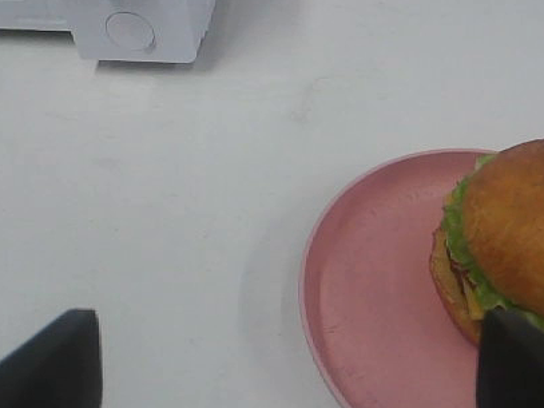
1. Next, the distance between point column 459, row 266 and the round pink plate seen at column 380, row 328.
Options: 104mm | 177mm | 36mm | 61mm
61mm
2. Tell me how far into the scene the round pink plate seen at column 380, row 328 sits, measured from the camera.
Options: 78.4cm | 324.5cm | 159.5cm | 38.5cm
38.5cm
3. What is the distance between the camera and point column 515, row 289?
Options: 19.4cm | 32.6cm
32.6cm
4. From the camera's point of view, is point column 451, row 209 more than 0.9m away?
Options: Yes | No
No
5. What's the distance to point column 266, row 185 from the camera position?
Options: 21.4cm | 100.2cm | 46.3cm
46.3cm
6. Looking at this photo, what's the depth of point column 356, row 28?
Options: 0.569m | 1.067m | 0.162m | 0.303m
0.569m
